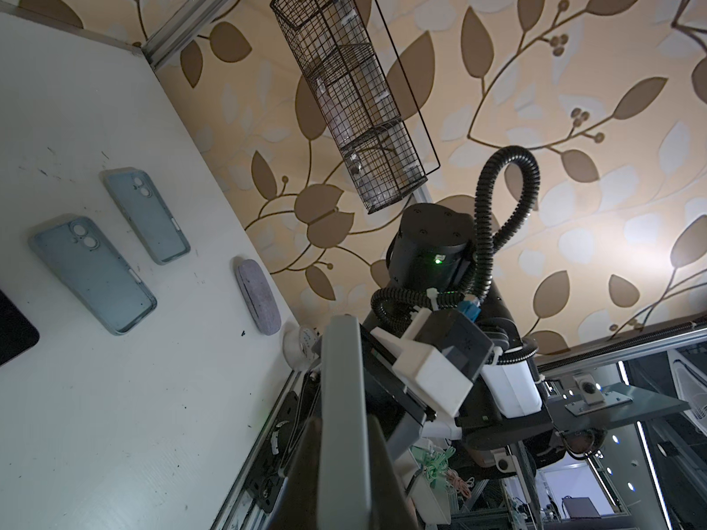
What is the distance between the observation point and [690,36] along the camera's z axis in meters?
0.512

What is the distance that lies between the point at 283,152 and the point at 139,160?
0.972 feet

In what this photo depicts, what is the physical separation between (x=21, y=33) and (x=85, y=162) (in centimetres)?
18.6

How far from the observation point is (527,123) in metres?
0.589

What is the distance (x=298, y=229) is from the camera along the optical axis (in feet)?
2.481

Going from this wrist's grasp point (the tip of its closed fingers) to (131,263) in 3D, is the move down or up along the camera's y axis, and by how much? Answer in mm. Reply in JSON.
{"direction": "up", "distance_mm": 53}

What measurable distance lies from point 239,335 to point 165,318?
0.493ft

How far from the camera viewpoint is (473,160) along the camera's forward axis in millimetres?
626

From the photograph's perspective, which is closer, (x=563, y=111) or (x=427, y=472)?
(x=563, y=111)

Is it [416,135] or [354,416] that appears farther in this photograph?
[416,135]

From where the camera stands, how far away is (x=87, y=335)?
0.349 meters

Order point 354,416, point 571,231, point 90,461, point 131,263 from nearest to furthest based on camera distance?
point 354,416 < point 90,461 < point 131,263 < point 571,231

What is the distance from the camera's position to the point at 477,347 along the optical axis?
16.2cm

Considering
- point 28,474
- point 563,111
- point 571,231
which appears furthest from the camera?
point 571,231

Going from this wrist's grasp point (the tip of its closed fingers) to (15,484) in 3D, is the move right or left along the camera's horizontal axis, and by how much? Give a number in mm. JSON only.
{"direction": "left", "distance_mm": 308}

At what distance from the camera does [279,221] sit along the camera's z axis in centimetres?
75.8

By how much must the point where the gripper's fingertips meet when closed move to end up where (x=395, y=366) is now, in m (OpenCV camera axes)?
(0.028, 0.003, 0.075)

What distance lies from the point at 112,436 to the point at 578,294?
0.866 meters

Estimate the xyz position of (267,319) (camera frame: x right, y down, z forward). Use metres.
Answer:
(-0.182, 0.108, 0.614)

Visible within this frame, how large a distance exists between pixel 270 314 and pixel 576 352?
715mm

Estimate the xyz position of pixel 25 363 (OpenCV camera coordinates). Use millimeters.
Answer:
(-340, 95, 292)

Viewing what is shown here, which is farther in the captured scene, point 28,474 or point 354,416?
point 28,474

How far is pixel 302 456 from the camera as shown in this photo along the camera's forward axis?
7.4 centimetres

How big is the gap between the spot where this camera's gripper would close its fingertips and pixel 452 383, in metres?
0.082

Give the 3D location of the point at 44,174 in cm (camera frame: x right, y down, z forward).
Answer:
(-40.1, -11.0, 36.8)

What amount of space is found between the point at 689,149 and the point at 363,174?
1.958 feet

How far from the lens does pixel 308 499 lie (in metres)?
0.062
